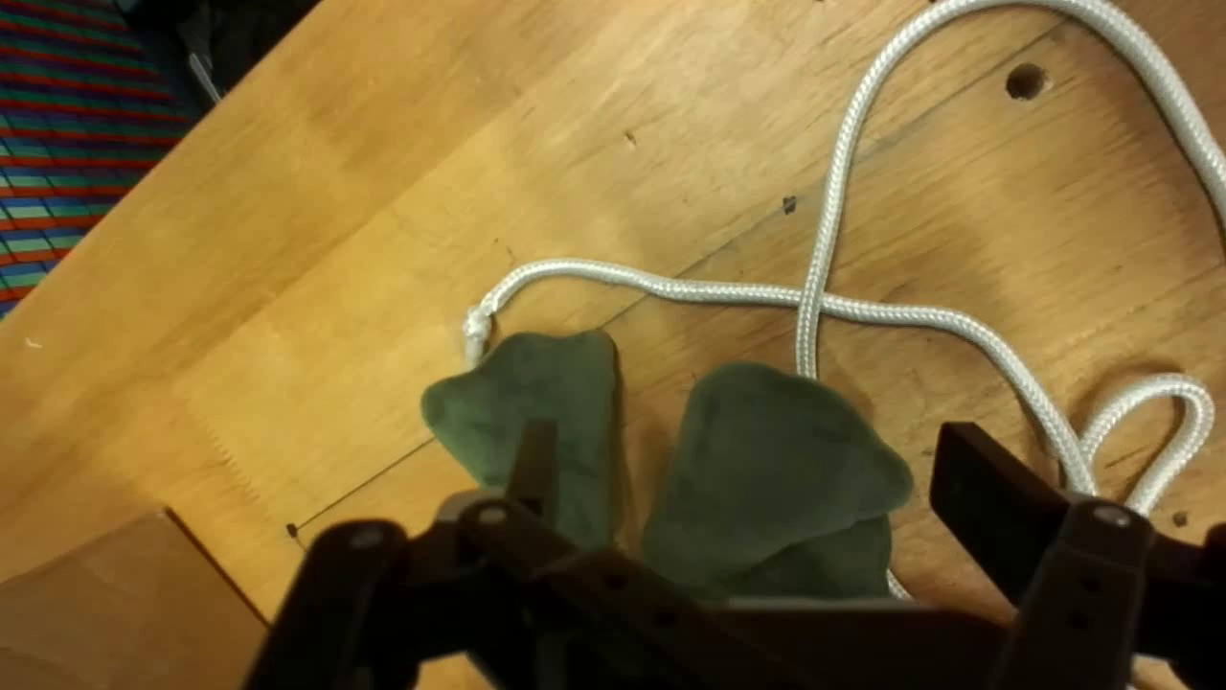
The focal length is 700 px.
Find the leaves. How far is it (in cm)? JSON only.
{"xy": [771, 470], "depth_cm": 20.2}
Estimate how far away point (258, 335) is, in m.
0.269
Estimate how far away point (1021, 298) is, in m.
0.203
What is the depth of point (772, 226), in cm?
21.6
